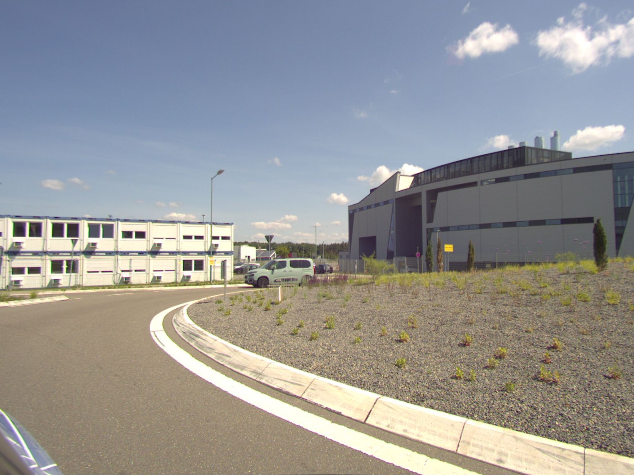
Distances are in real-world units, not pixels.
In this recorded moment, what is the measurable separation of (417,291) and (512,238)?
4994 centimetres

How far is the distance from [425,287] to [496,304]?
7.87ft

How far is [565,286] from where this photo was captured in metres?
7.54

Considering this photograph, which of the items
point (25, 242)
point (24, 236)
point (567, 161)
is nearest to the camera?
point (25, 242)

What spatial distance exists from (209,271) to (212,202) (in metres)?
8.33

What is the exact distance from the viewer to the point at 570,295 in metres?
6.56

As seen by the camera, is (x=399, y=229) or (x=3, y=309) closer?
(x=3, y=309)

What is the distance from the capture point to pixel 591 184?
1833 inches

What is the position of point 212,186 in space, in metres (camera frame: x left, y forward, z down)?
(8.19, 31.25, -3.88)

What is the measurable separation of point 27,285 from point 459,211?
51830 millimetres

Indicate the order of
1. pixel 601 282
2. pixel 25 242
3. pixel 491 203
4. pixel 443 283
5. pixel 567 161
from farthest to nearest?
pixel 491 203
pixel 567 161
pixel 25 242
pixel 443 283
pixel 601 282

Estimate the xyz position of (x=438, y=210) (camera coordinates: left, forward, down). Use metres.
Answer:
(-19.21, 61.74, -4.11)

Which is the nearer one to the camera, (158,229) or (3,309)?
(3,309)

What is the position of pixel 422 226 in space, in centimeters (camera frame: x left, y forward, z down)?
(-1993, 7421, -202)

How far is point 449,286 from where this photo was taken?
342 inches

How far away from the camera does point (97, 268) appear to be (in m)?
33.2

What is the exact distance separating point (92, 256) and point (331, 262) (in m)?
38.3

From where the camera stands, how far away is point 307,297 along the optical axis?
990 cm

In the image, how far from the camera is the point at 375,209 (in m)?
79.2

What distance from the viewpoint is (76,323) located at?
885 cm

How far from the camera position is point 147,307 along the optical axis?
12.6 metres

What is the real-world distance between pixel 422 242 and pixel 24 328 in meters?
70.5

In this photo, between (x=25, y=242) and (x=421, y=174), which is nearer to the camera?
(x=25, y=242)
